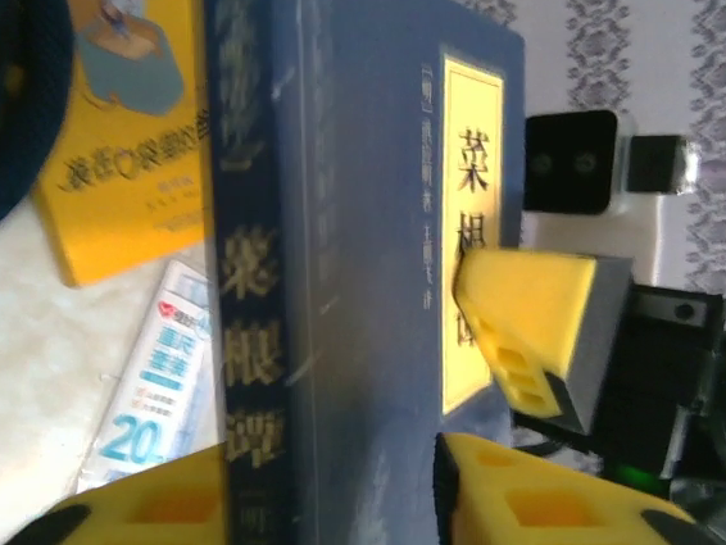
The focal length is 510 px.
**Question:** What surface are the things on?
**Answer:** They are on a pale, light-coloured surface.

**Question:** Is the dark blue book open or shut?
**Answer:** The dark blue book is shut.

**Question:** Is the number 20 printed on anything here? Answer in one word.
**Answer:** Yes

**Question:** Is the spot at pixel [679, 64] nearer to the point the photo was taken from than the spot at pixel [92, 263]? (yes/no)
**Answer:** No.

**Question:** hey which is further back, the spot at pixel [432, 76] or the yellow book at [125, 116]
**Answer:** yellow book at [125, 116]

